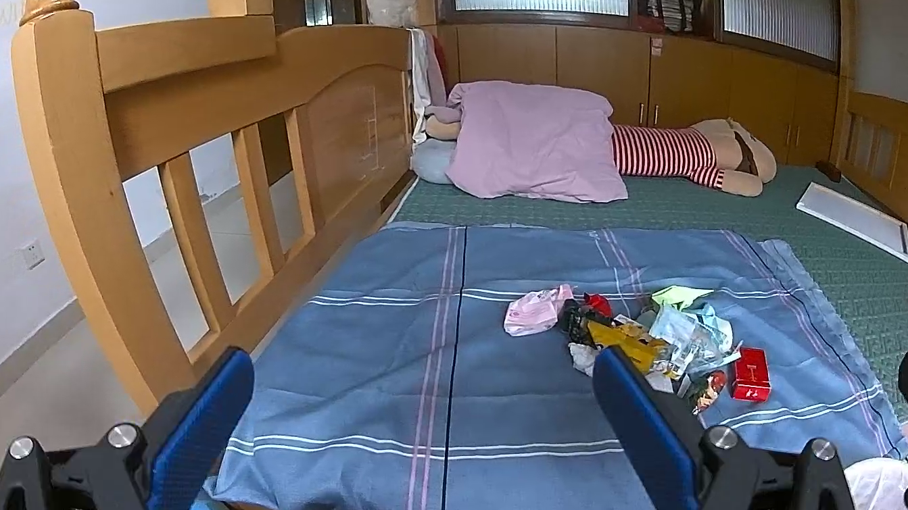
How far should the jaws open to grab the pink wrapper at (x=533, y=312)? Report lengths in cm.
6.3 cm

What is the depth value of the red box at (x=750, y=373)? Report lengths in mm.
421 mm

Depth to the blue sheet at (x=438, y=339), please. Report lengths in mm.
604 mm

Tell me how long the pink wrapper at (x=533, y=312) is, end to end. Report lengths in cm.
9.1 cm

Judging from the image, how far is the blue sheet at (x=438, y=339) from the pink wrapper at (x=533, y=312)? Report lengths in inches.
5.8 in

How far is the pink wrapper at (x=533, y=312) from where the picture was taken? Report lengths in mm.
596 mm

